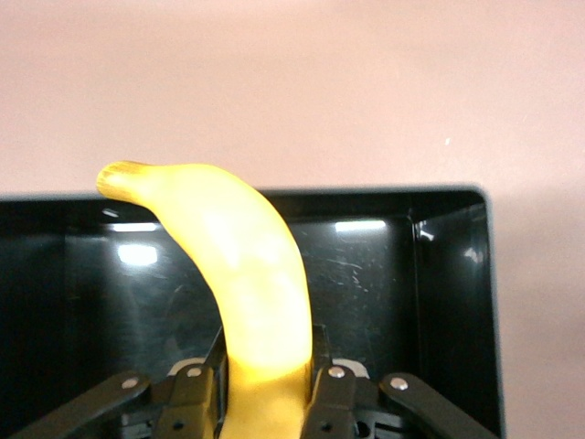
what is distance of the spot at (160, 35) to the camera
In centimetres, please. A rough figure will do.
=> about 31 centimetres
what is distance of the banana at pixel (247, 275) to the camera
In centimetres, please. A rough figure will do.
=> about 12 centimetres
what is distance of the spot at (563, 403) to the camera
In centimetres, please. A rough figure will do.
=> about 31 centimetres
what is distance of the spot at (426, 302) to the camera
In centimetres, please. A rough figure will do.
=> about 30 centimetres
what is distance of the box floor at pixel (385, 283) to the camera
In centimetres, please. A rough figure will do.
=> about 31 centimetres
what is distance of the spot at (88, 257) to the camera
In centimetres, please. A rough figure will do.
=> about 29 centimetres
